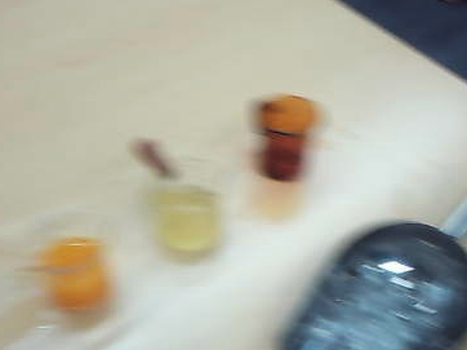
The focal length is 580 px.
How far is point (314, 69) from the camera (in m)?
0.68
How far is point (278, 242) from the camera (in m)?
0.52
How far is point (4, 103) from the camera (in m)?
0.60
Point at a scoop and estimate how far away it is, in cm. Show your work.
Pixel: (382, 320)
Edge pixels: (369, 230), (459, 347)
Apparent size = sqrt((459 - 369)^2 + (347 - 230)^2) = 148 px
Actual size: about 11.4 cm
Depth = focal length * actual size / apparent size = 580 * 11.4 / 148 = 44.7 cm
